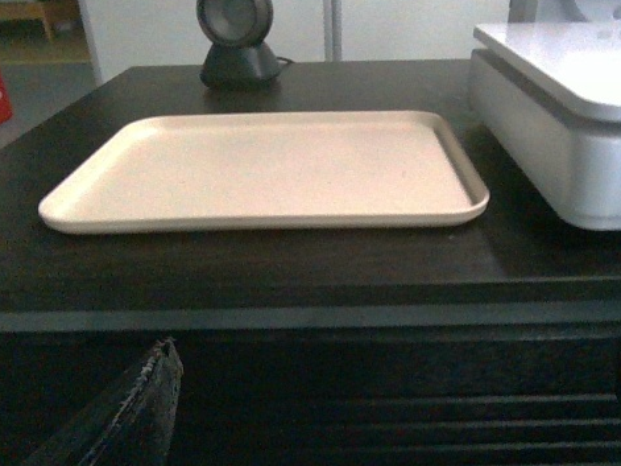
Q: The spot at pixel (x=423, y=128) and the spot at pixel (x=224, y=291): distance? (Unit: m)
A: 0.29 metres
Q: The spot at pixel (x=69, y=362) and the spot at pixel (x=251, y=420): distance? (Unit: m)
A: 0.12 metres
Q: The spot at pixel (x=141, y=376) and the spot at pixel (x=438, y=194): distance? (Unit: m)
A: 0.32 metres
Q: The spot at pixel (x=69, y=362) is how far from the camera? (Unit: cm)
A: 33 centimetres
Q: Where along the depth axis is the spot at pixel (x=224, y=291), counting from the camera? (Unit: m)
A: 0.30 metres
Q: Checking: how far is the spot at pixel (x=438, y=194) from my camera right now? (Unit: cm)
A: 38 centimetres
